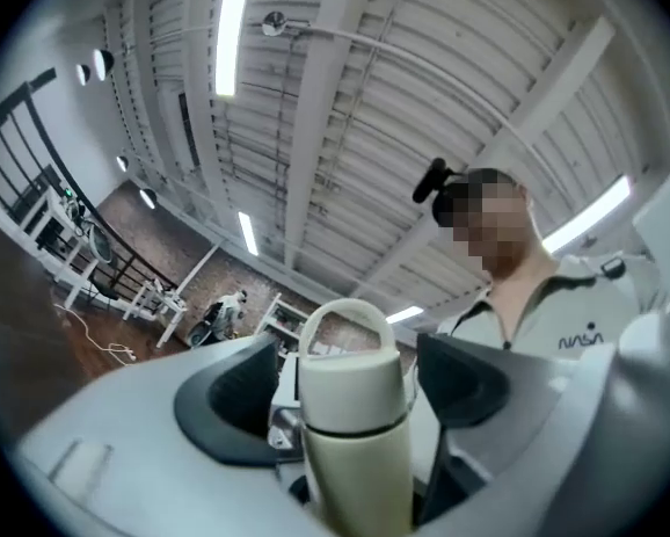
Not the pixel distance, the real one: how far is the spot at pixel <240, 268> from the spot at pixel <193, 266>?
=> 46.0in.
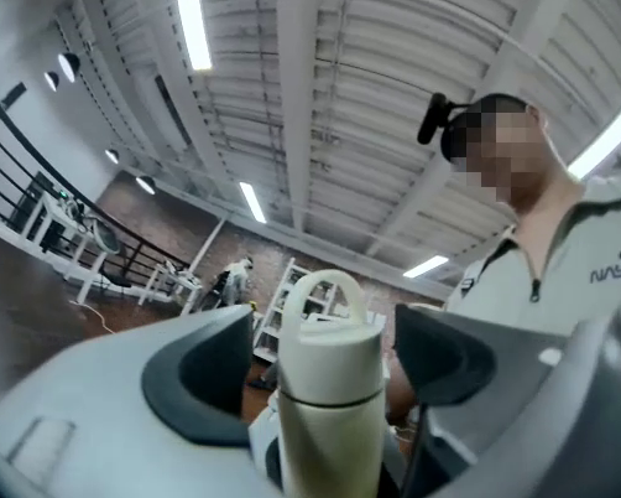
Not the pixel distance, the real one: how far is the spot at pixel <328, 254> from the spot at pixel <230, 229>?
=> 93.6in.
